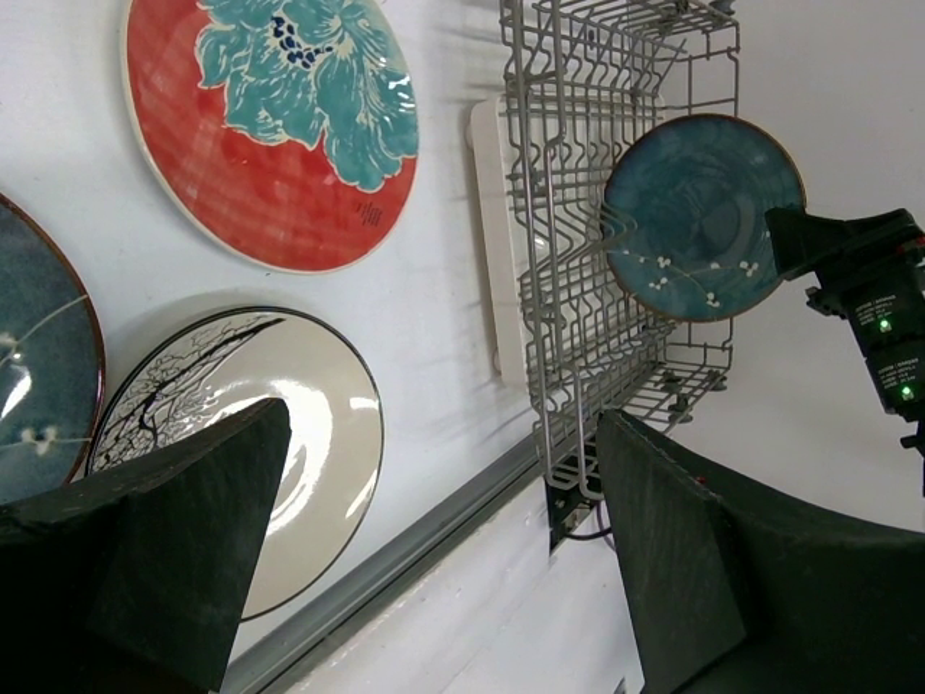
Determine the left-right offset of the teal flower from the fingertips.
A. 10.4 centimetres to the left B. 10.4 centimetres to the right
A.
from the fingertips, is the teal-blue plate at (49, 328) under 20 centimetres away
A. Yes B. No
B.
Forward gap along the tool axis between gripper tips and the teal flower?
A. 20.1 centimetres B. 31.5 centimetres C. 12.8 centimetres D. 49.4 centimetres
B.
